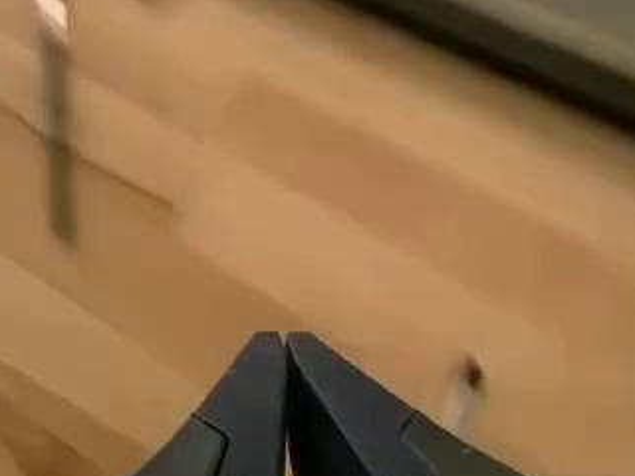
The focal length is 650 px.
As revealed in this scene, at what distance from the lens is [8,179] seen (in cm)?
25.6

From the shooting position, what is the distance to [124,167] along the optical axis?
0.26 meters

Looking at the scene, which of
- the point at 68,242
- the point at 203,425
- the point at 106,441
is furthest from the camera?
the point at 68,242

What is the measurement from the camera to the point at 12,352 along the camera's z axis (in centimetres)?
23.0

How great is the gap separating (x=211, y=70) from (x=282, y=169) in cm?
5.8

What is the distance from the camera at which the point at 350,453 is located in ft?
0.23

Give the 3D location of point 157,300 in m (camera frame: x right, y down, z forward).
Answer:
(-0.061, 0.024, 0.241)

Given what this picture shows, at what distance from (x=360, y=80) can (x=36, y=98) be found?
141mm

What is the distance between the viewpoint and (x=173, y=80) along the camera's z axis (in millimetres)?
277

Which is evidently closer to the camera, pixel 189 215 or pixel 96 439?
pixel 96 439

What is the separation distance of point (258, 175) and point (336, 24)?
0.08 meters

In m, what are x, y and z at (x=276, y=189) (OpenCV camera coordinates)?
(-0.017, -0.020, 0.261)

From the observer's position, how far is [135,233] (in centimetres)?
25.0

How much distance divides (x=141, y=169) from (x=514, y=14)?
6.81 inches

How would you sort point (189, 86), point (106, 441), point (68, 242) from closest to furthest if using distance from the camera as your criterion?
point (106, 441)
point (68, 242)
point (189, 86)

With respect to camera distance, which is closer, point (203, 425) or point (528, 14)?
point (203, 425)

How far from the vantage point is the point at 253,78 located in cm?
27.9

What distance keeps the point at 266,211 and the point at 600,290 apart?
128 mm

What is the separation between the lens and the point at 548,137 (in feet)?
0.90

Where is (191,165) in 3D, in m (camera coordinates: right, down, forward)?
(-0.052, -0.030, 0.262)

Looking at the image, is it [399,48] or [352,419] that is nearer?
[352,419]

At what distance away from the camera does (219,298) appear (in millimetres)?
243

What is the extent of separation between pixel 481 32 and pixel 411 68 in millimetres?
34
